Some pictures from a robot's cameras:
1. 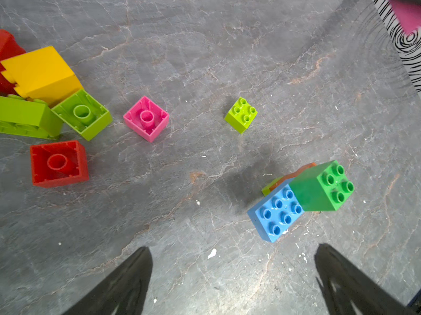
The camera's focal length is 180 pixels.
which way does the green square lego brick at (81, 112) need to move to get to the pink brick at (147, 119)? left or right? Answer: right
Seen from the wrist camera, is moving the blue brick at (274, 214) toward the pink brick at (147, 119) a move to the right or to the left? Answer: left
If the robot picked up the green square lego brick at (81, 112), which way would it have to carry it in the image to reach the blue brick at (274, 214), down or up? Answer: down
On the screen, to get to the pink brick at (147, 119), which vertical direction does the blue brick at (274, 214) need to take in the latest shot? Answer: up
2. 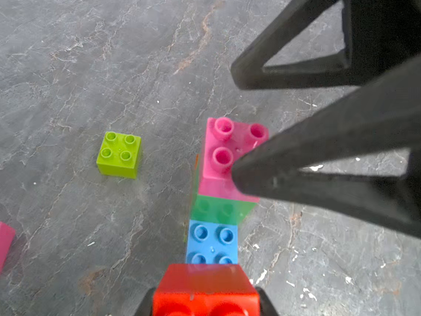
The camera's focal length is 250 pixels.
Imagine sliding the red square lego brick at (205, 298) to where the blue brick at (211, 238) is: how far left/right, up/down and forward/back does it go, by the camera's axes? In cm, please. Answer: right 0.3 centimetres, then up 0.1 centimetres, then forward 6.1 centimetres
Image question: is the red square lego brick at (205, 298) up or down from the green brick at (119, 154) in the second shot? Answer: down
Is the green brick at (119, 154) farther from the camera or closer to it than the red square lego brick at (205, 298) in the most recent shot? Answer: farther
